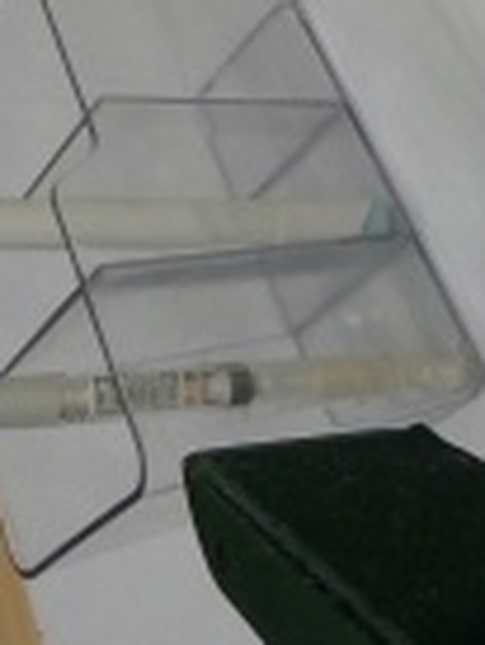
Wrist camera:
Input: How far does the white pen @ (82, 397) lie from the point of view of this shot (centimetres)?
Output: Approximately 23.7 cm
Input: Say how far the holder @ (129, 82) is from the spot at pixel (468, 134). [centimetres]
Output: Approximately 8.4 cm
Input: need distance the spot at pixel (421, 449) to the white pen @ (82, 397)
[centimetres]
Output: Approximately 14.7 cm
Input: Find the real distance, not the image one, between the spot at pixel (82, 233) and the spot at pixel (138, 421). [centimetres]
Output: Approximately 3.8 cm
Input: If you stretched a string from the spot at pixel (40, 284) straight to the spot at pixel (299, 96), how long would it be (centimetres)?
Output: Approximately 8.2 cm
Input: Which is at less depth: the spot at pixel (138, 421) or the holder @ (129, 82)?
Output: The spot at pixel (138, 421)
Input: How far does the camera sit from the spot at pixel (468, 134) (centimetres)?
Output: Approximately 24.7 cm
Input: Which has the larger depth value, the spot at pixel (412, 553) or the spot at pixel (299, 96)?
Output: The spot at pixel (299, 96)
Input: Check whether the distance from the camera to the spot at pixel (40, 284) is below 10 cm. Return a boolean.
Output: False
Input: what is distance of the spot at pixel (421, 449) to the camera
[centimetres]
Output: Approximately 10.0 cm
